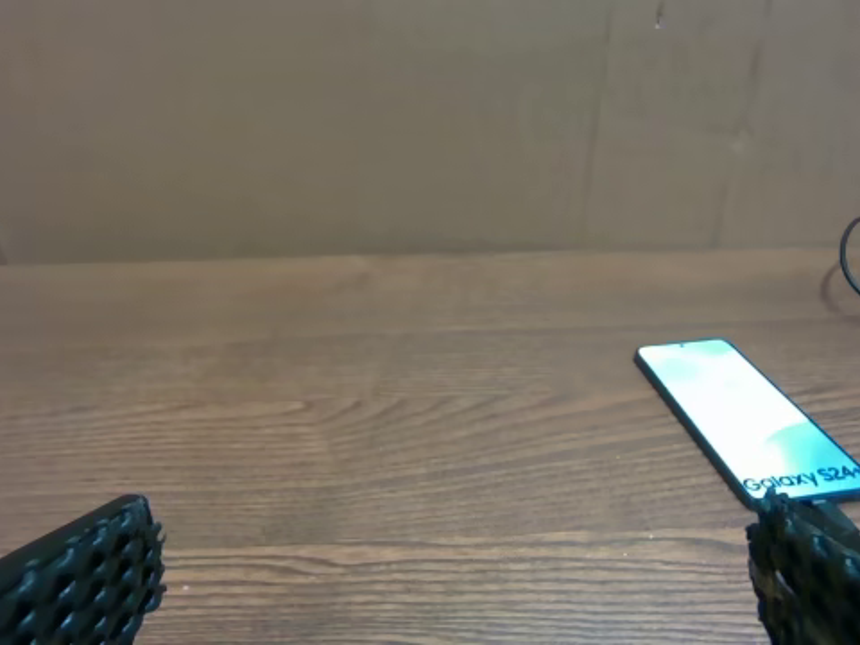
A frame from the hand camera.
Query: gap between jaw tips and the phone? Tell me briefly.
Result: My estimate: 321 mm.
